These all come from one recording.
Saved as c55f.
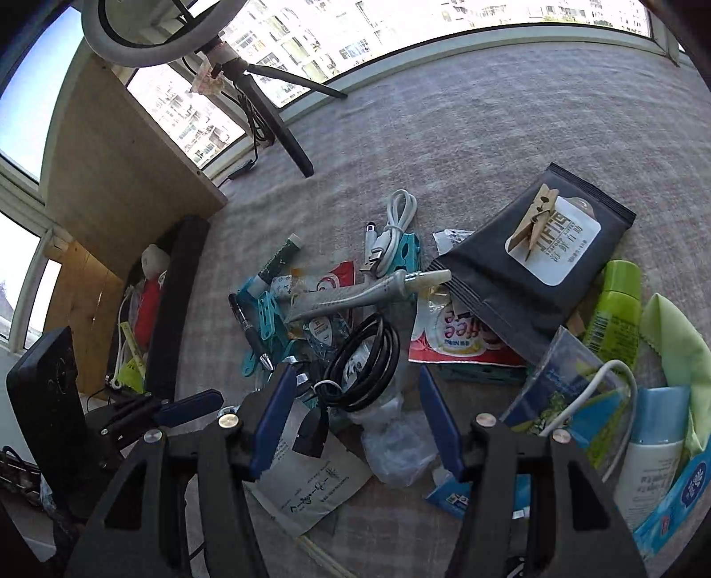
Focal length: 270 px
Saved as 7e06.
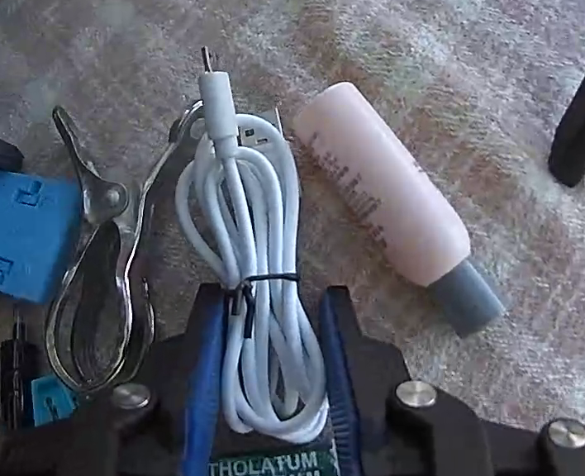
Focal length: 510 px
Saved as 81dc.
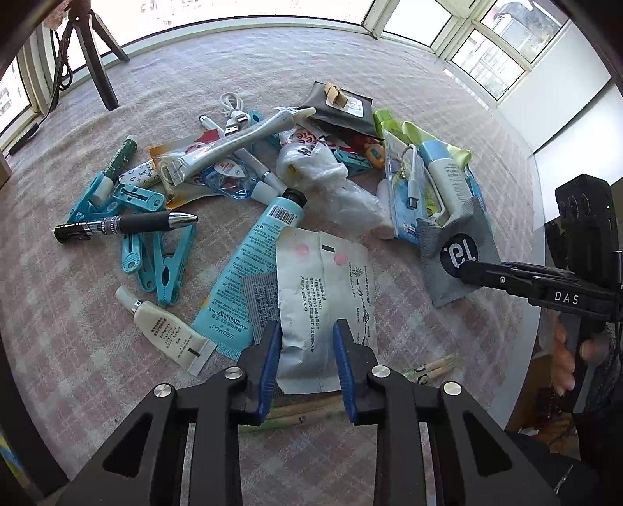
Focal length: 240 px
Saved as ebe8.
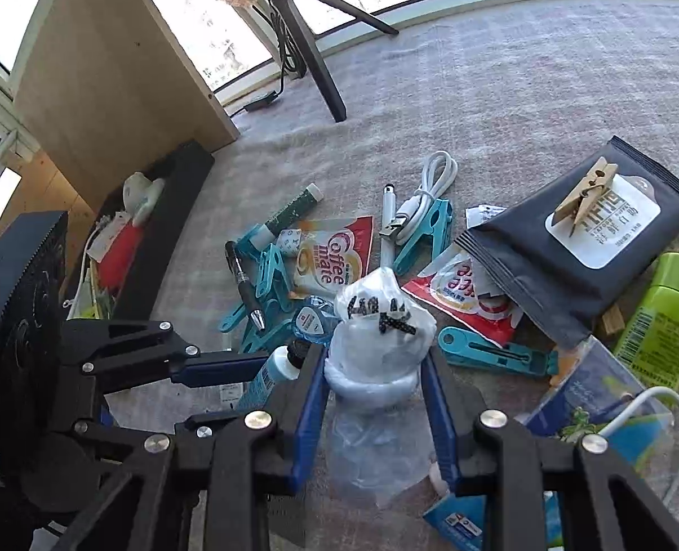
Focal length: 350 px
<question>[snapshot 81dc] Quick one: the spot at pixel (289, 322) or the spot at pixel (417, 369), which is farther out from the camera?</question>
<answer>the spot at pixel (417, 369)</answer>
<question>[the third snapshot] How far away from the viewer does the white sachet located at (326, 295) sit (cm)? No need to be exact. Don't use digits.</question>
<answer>thirteen centimetres</answer>
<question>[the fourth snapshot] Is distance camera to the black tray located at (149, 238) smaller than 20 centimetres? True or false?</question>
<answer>false</answer>
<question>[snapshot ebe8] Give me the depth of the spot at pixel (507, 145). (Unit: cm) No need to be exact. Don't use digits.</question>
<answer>twenty-one centimetres</answer>
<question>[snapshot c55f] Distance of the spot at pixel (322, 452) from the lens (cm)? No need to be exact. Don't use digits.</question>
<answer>fifteen centimetres</answer>
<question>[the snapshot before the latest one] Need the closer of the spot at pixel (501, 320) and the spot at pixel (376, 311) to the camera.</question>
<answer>the spot at pixel (376, 311)</answer>
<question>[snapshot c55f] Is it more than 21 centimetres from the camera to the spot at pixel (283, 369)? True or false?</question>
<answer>false</answer>
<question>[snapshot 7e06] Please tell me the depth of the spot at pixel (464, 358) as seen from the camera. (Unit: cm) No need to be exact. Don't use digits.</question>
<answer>thirteen centimetres</answer>
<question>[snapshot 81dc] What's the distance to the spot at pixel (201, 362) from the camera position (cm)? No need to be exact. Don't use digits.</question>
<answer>twelve centimetres</answer>
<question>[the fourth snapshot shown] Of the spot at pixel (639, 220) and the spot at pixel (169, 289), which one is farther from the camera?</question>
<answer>the spot at pixel (169, 289)</answer>
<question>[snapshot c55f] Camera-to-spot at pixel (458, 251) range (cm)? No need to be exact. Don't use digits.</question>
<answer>fifteen centimetres</answer>
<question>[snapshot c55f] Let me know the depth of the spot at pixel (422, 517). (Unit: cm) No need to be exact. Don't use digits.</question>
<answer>twelve centimetres</answer>
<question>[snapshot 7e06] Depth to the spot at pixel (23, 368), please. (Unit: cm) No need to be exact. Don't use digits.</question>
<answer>thirteen centimetres</answer>
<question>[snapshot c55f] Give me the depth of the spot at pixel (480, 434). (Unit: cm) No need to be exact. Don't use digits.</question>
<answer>seven centimetres</answer>
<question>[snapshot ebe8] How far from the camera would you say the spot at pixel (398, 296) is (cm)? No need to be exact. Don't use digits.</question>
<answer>eleven centimetres</answer>
